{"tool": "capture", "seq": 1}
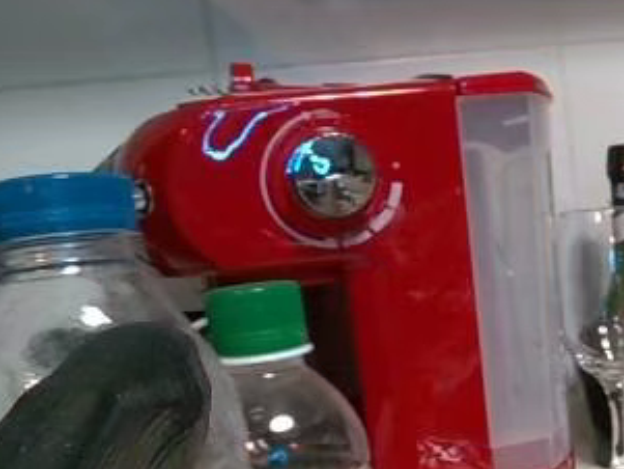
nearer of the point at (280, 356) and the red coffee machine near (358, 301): The point at (280, 356)
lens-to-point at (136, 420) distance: 8 cm
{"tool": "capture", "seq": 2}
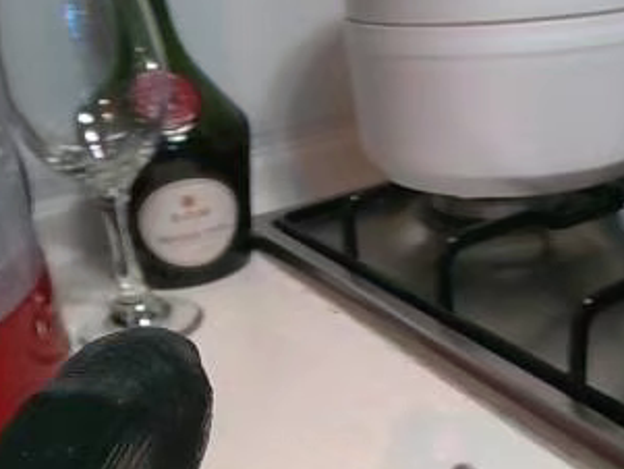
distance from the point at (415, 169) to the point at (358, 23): 9 cm
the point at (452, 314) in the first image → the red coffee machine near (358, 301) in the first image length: 5 cm
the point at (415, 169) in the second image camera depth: 47 cm
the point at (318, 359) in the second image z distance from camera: 41 cm
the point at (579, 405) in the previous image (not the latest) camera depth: 59 cm
